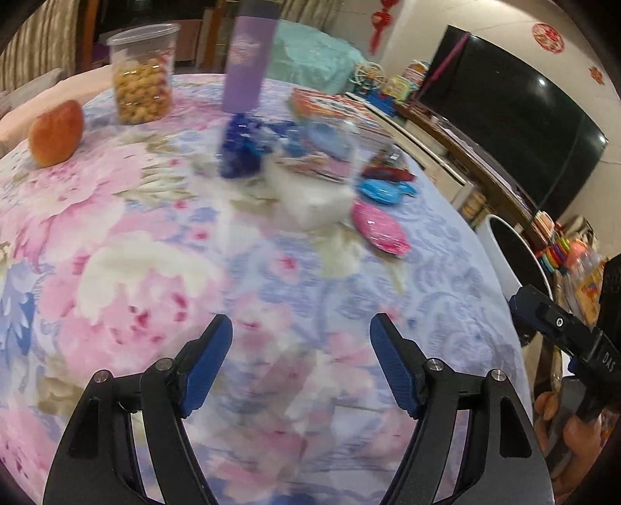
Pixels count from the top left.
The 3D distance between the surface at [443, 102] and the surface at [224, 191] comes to 160.0 centimeters.
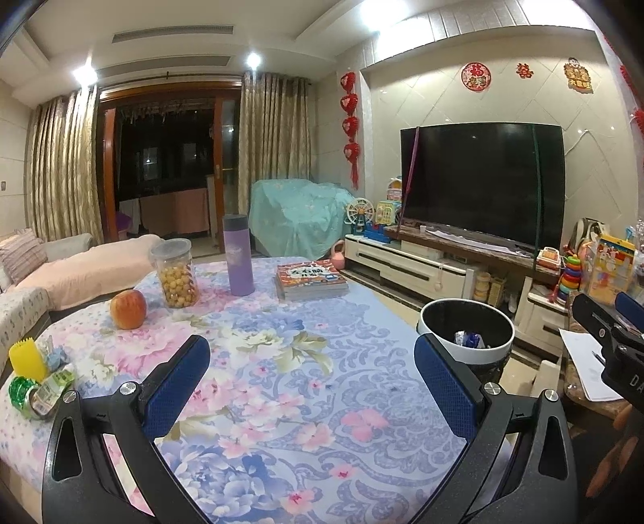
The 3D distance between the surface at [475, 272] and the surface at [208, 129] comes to 365.8 centimeters.
